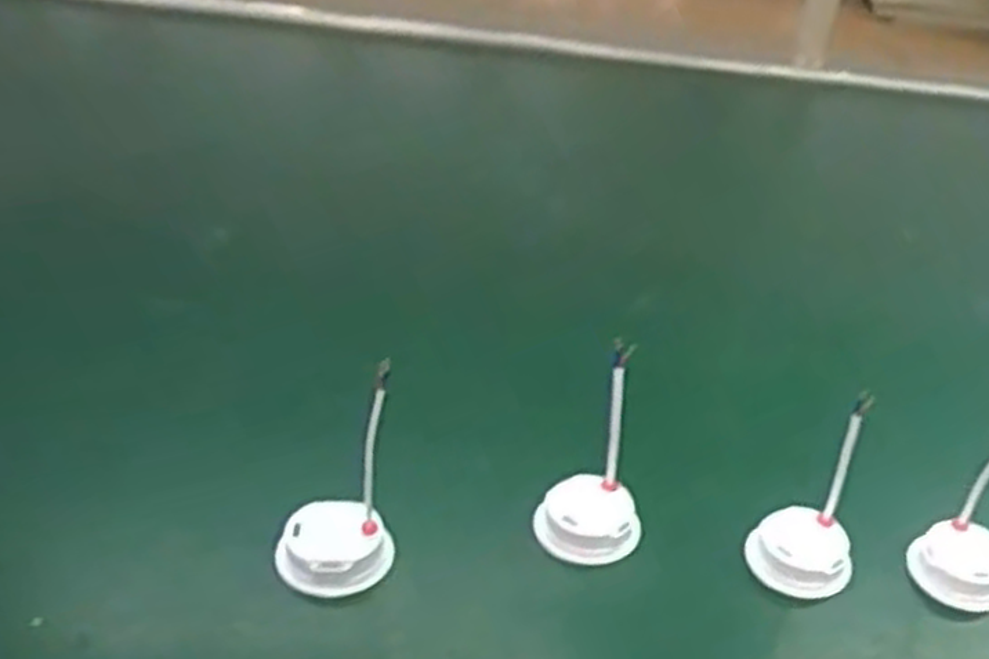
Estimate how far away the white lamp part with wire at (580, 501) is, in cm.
68.0
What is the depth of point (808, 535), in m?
0.645
